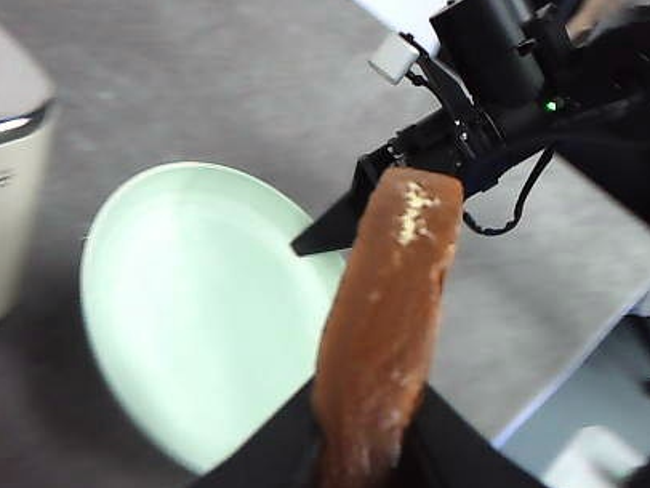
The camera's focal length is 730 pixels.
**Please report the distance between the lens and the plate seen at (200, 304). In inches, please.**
18.6

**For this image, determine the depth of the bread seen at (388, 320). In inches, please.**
4.0

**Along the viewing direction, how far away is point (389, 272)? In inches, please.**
4.1

